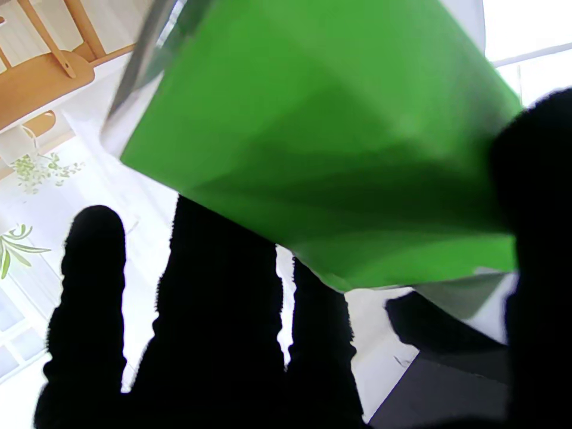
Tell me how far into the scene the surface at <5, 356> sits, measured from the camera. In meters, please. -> Around 0.374 m.
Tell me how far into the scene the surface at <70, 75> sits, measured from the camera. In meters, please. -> Around 0.387 m.
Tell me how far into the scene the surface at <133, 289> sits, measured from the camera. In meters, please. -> Around 0.440 m.
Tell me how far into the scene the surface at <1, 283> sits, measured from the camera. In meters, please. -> Around 0.368 m.
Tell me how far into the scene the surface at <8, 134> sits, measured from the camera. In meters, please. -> Around 0.360 m.
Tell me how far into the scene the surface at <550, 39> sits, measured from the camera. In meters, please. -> Around 1.351 m.
